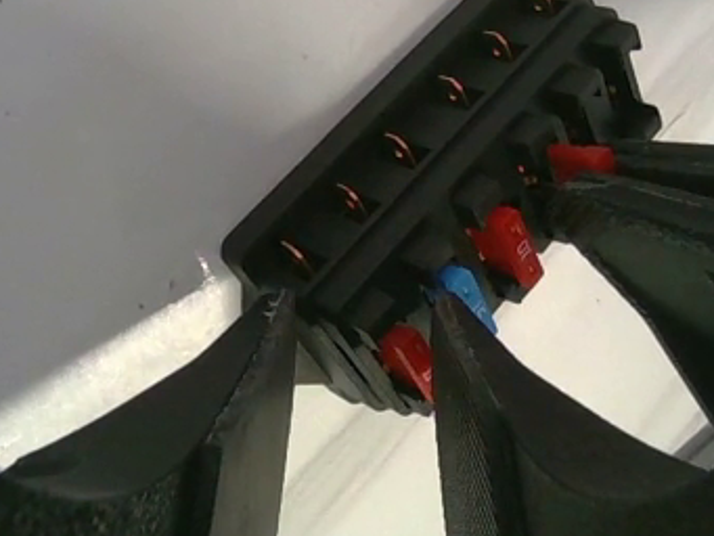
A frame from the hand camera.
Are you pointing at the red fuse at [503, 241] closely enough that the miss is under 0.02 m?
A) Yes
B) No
B
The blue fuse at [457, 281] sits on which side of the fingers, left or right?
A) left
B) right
B
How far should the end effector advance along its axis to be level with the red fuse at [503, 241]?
0.9 cm
